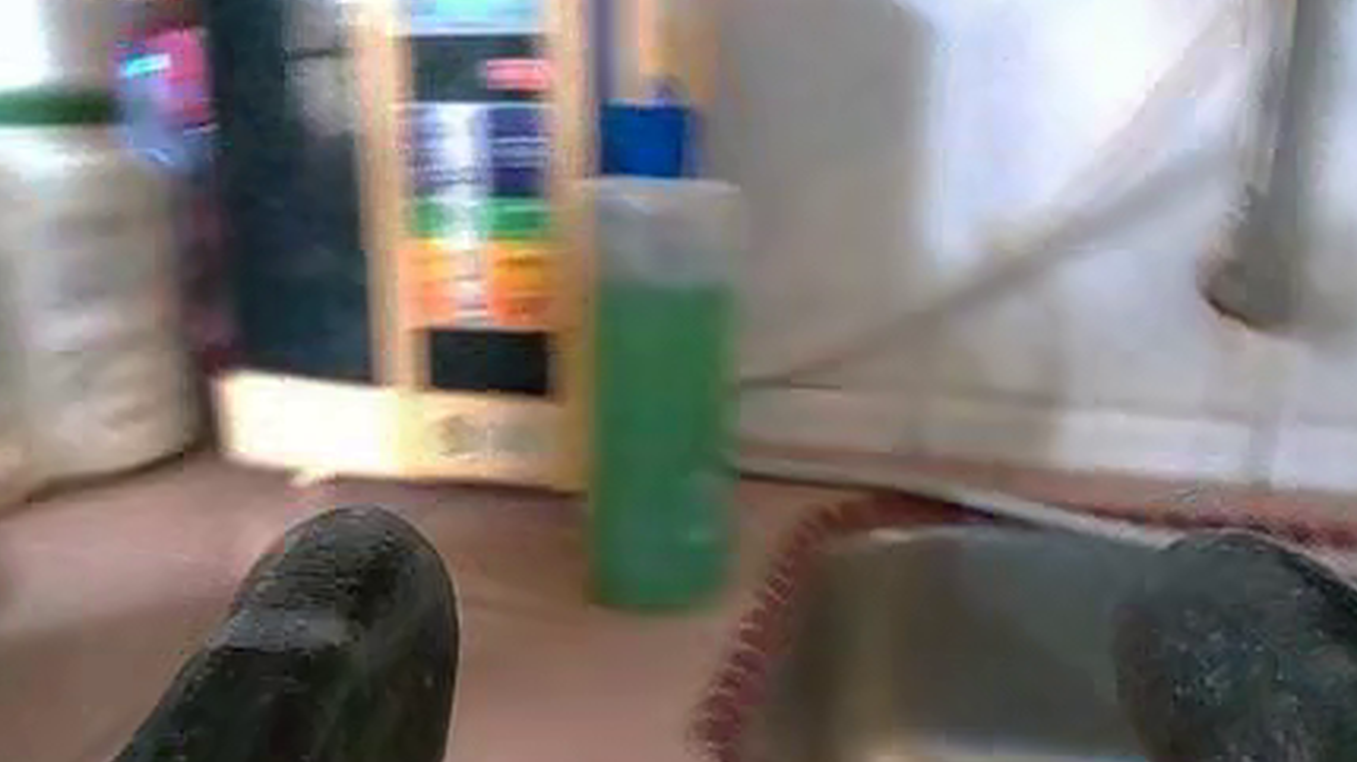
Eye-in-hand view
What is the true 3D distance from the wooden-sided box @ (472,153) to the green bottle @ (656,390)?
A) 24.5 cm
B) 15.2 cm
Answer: B
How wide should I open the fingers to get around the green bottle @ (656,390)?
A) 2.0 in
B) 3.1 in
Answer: A
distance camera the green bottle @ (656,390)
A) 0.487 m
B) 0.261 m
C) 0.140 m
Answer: A
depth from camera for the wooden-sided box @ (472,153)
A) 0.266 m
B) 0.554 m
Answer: B
